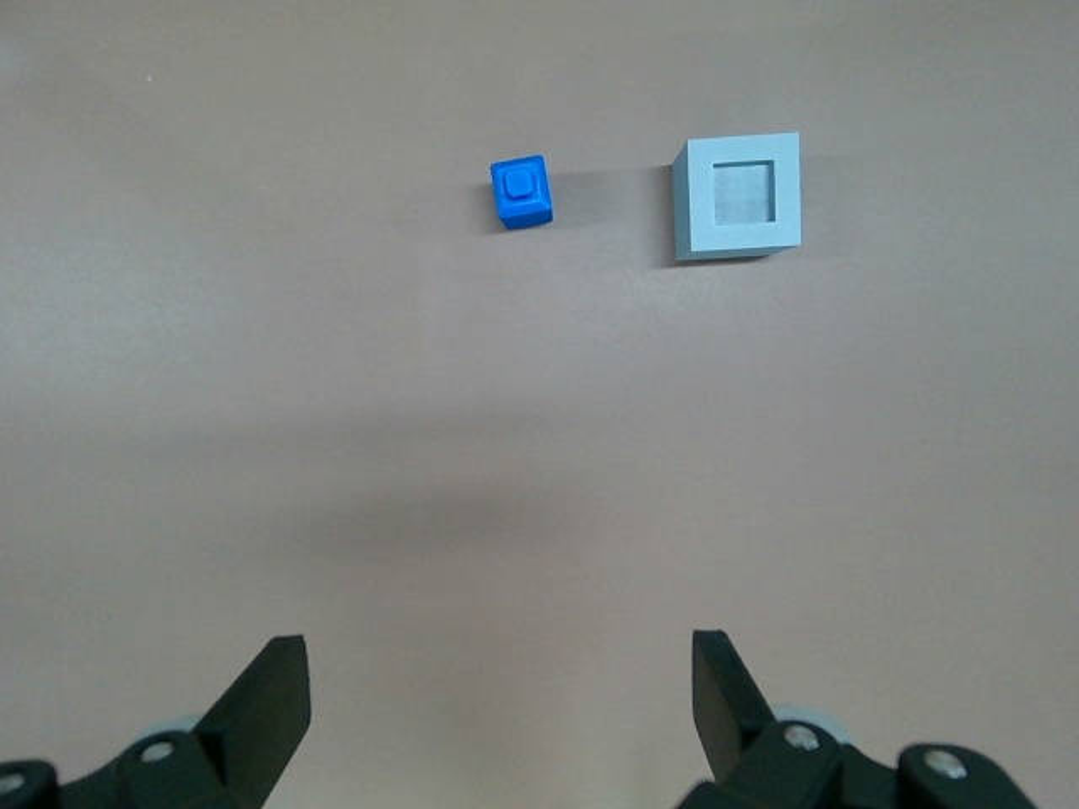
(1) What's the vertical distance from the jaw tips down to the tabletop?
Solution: 468mm
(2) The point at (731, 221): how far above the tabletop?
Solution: 63mm
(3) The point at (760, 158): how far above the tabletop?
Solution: 71mm
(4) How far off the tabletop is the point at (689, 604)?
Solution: 0mm
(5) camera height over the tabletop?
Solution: 616mm
